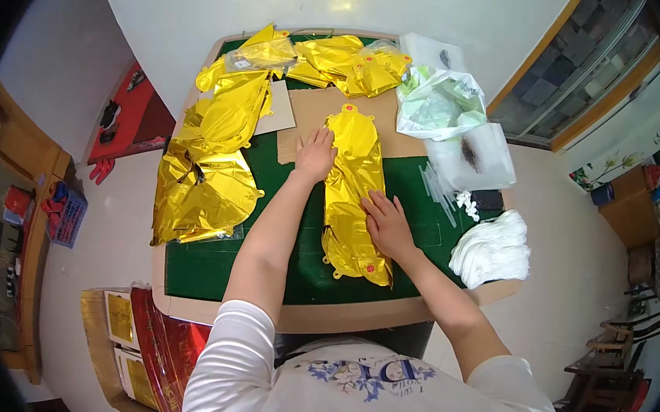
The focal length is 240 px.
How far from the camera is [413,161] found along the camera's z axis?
562 mm

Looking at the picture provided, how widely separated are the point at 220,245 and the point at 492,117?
7.010ft

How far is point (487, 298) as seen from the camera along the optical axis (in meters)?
1.291

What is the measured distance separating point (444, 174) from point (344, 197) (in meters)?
0.263

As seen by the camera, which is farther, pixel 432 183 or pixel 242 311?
pixel 432 183

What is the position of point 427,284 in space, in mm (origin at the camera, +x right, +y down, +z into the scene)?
(175, 143, 397)

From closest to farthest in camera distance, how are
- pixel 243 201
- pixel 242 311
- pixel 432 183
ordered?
pixel 242 311
pixel 243 201
pixel 432 183

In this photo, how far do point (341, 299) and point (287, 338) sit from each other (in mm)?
210

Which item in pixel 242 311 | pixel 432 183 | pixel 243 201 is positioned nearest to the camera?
pixel 242 311

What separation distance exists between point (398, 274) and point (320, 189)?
0.246 meters

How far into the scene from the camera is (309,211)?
20.02 inches

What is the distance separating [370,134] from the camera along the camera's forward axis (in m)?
0.567

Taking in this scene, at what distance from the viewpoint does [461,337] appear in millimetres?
305

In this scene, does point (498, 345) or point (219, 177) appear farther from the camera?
point (219, 177)

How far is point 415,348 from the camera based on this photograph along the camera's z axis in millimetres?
529

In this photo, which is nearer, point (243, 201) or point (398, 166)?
point (243, 201)

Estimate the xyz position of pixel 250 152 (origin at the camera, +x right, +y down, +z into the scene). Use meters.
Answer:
(-0.194, -0.130, 0.557)

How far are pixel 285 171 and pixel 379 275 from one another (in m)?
0.302

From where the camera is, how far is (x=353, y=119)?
580 mm

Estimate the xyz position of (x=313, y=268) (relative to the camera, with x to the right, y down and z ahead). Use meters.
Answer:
(-0.032, 0.125, 0.472)

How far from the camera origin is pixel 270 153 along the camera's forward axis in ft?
1.796

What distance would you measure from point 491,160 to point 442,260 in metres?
0.326

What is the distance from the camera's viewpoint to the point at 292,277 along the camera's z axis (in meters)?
0.474
